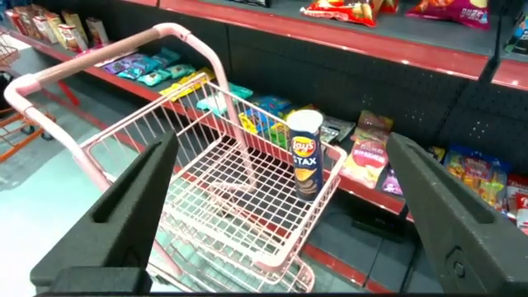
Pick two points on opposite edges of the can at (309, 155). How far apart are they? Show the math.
Actual size ≈ 6.0 cm
Endpoints: (292, 155), (322, 155)
Size in the image = 322 − 292 = 30 px
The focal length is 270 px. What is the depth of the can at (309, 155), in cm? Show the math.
Depth = focal length × actual size ÷ size in the image = 270 × 6.0 ÷ 30 = 54.0 cm
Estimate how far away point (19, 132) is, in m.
1.749
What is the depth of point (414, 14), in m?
0.636
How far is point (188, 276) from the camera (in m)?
1.048
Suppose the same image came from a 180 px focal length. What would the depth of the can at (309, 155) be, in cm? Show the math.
Depth = focal length × actual size ÷ size in the image = 180 × 6.0 ÷ 30 = 36.0 cm
